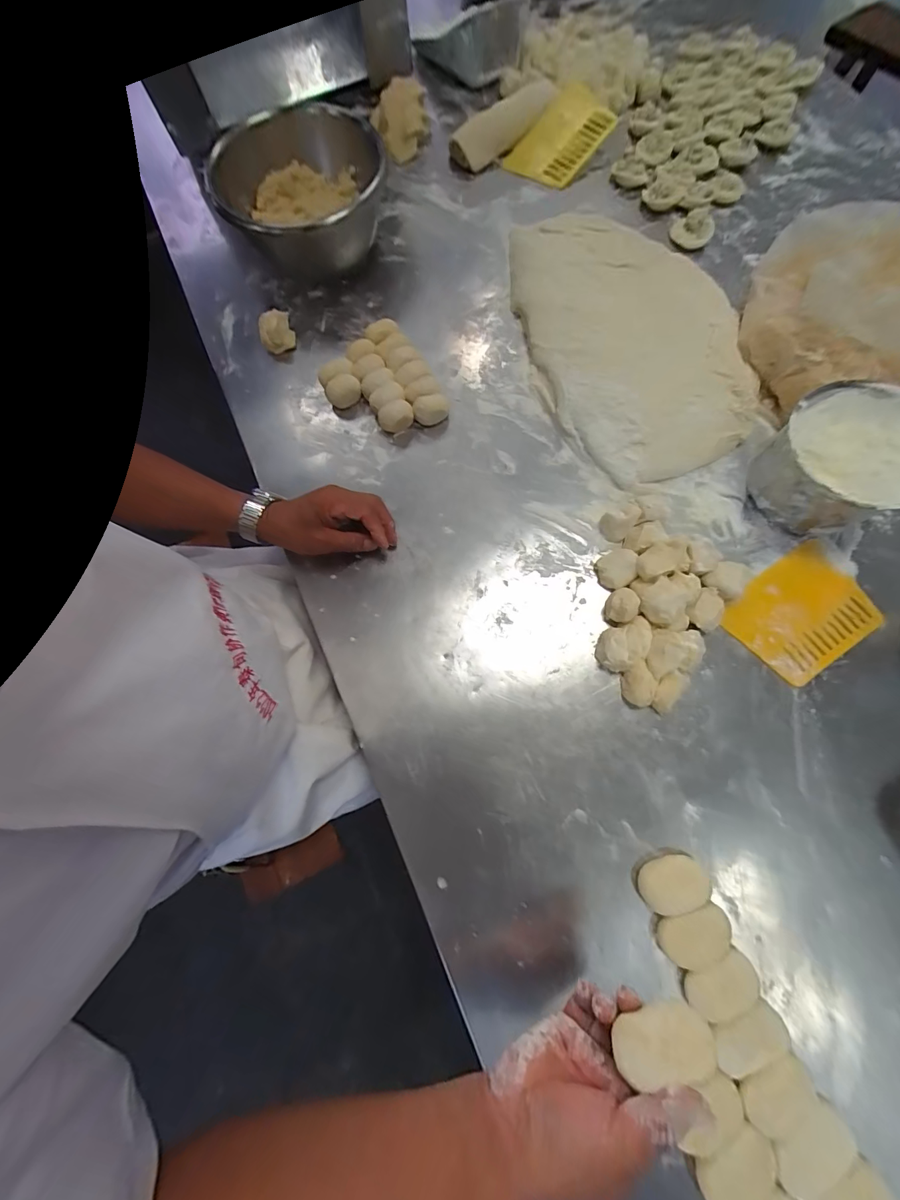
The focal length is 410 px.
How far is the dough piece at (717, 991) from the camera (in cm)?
37.3
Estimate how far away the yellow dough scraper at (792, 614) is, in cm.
46.9
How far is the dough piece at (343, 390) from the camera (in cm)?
56.5
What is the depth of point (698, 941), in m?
0.380
